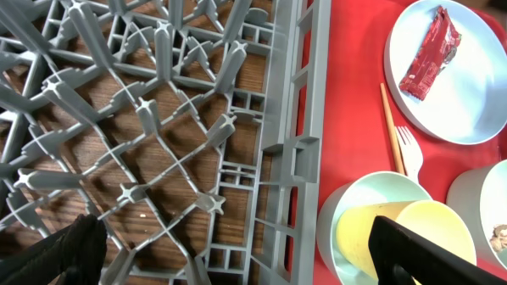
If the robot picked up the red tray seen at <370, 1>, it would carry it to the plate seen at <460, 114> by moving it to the right in the frame.
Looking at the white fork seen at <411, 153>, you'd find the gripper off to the left in this shot.
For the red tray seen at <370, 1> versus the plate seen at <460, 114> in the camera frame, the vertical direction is up.
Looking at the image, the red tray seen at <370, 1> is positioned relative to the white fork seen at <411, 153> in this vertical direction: up.
